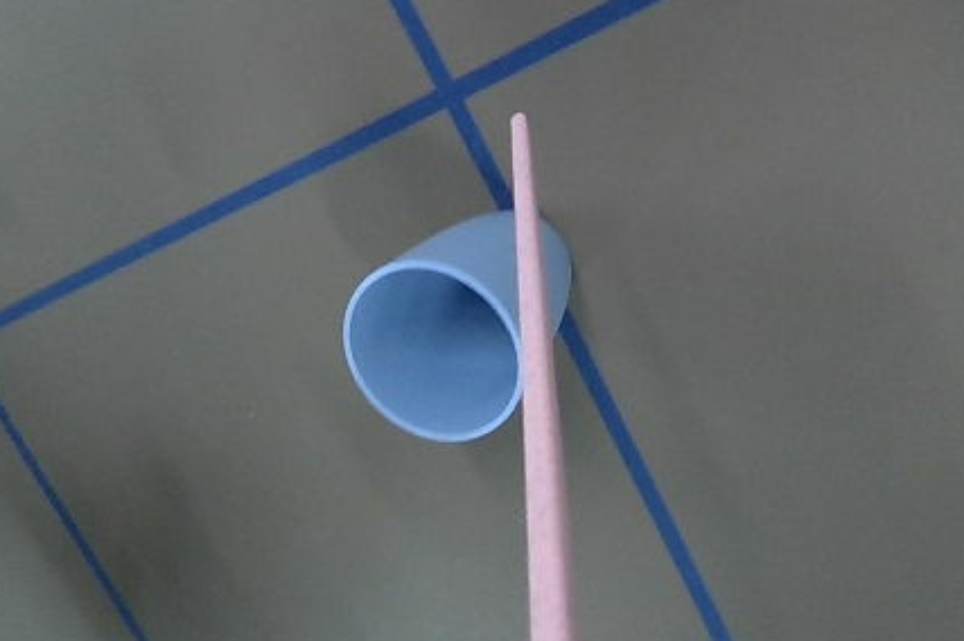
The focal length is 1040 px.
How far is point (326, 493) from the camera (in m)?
0.606
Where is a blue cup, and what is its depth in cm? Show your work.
Pixel: (432, 319)
Endpoints: (428, 240), (435, 438)
Span in the image = √((435 - 428)² + (438 - 240)²) = 198 px
True span ≈ 8.2 cm
Depth = focal length · true span / span in the image = 1040 · 8.2 / 198 = 43.1 cm
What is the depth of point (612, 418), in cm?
51.5
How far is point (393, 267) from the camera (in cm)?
40.7
